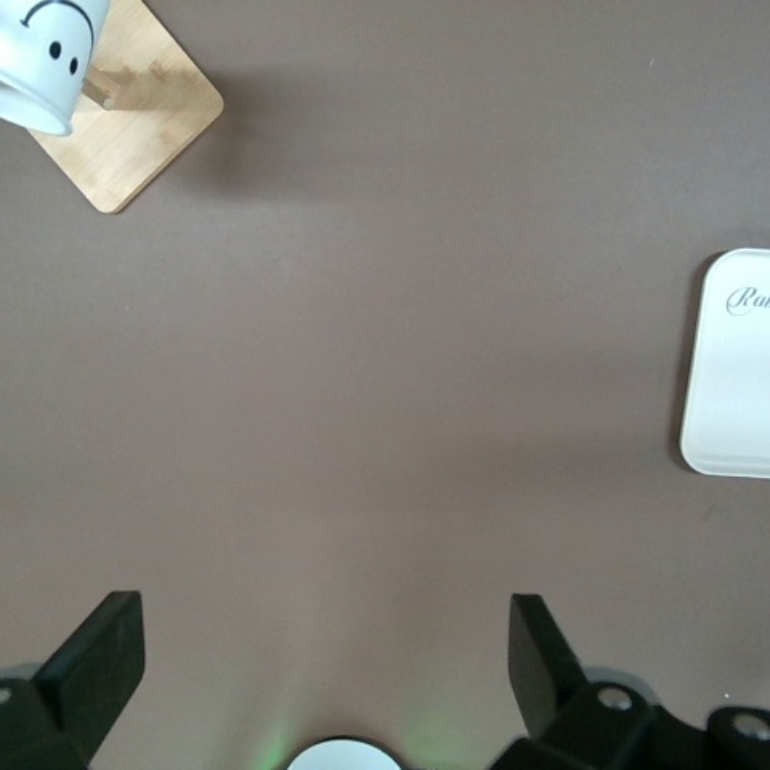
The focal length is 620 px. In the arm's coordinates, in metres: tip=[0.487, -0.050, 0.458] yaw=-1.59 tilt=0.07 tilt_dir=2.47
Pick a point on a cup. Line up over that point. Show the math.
Cup: at (0, 56)
Where the gripper would land: (376, 386)
Error right in the picture ≈ -0.177 m
Error up in the picture ≈ 0.210 m
Picture right, in the arm's axes = (cos(yaw), sin(yaw)) = (cos(-1.59), sin(-1.59)) = (-0.019, -1.000)
Picture up, in the arm's axes = (-sin(yaw), cos(yaw)) = (1.000, -0.019)
Move = error right · picture right + error up · picture up = -0.177 · (-0.019, -1.000) + 0.210 · (1.000, -0.019) = (0.213, 0.173) m
Target = tip + move = (0.487, -0.050) + (0.213, 0.173) = (0.700, 0.123) m
Distance to move = √(0.213² + 0.173²) = 0.274 m
Lined up to begin with (within 0.02 m)? 0.274 ≥ 0.02, so no
